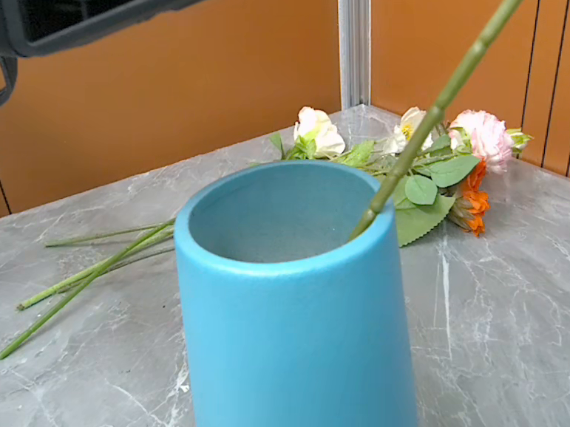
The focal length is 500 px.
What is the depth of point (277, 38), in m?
0.855
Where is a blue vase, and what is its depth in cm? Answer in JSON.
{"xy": [290, 297], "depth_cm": 13.3}
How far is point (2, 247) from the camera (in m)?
0.587
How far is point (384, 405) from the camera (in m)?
0.156
